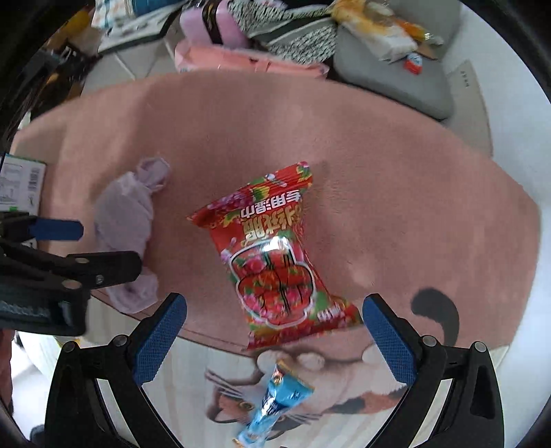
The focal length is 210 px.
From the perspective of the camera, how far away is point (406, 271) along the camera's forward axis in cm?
15.1

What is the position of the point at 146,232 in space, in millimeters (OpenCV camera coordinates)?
(-108, -1, 158)

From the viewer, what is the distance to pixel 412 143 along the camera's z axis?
0.140m

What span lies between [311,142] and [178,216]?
0.117 m

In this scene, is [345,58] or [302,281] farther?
[345,58]

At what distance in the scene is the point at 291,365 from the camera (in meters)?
0.163

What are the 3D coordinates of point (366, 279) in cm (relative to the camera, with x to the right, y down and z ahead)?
(7.3, 3.6, 15.3)

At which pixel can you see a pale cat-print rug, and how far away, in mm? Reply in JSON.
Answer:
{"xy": [339, 385], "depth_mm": 163}

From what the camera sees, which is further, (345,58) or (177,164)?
(345,58)

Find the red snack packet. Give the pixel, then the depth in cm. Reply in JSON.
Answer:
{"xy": [271, 261], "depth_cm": 14.4}

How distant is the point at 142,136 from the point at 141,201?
6.1 centimetres

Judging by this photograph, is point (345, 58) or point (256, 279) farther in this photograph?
point (345, 58)

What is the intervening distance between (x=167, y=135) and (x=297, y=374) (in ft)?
0.785

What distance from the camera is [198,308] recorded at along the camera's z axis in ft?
0.534

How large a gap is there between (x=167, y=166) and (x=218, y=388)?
21.6cm

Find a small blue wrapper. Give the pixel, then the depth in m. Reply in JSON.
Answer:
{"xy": [275, 406], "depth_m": 0.164}

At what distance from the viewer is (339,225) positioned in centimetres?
15.0

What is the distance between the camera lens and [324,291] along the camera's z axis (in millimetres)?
149

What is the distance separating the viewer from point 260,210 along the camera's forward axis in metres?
0.139

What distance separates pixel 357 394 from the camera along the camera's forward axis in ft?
0.537
